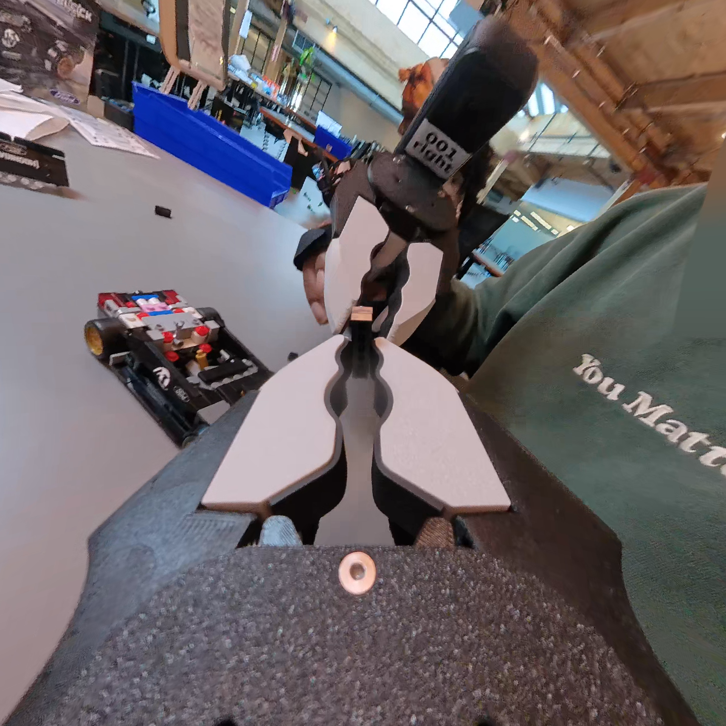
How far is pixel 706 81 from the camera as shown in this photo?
3.349 m

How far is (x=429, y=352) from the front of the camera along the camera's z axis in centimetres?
39.3

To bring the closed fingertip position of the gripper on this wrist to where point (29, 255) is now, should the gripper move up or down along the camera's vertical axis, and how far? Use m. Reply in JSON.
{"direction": "up", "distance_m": 0.066}

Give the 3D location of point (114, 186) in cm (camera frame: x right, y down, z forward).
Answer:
(-28.6, -20.3, 35.1)

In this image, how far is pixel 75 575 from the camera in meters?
0.116

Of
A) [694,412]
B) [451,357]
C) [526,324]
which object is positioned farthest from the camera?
[451,357]

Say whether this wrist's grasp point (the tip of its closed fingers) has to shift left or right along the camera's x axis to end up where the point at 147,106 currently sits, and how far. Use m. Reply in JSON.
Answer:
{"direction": "left", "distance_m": 0.413}

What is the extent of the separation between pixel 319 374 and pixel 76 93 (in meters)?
0.645

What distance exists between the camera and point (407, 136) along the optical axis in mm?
211

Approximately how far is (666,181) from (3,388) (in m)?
7.318

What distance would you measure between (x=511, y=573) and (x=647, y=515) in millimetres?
172

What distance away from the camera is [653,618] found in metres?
0.143

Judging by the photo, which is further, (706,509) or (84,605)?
(706,509)

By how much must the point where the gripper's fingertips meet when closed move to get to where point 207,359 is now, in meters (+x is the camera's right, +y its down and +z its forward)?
(-0.101, 0.007, 0.056)

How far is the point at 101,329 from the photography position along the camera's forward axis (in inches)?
6.91

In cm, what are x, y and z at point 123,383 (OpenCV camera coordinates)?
(-14.3, 1.3, 18.2)

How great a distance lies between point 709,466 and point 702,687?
92mm

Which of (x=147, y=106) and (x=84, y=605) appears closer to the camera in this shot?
(x=84, y=605)

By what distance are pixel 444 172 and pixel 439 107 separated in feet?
0.149

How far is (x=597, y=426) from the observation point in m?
0.201

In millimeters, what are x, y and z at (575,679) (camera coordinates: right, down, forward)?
(27, 41, 39)

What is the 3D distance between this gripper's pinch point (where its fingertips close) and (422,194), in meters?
0.139

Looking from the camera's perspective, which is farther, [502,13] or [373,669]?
[502,13]

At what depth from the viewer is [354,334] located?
12.7 centimetres

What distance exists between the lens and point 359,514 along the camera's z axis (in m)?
0.200

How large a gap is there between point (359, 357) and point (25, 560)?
14.6 centimetres

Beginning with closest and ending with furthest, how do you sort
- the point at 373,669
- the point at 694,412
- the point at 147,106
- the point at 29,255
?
the point at 373,669
the point at 694,412
the point at 29,255
the point at 147,106
